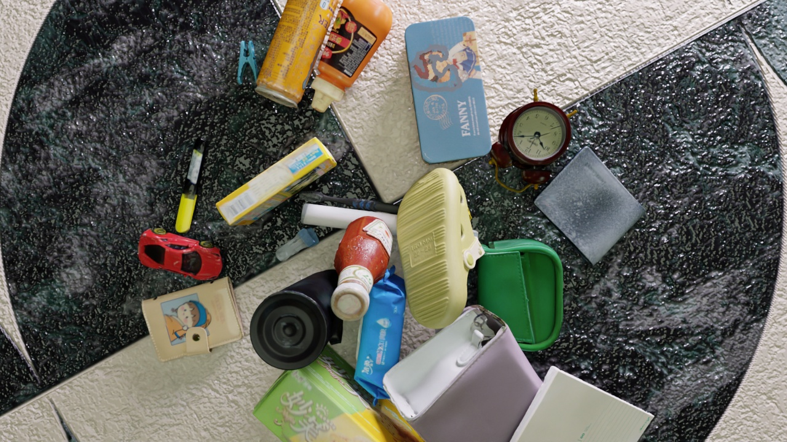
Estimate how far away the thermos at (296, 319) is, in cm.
59.7
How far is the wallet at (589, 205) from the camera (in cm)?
69.1
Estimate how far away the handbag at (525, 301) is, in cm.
68.6
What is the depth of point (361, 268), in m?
0.57
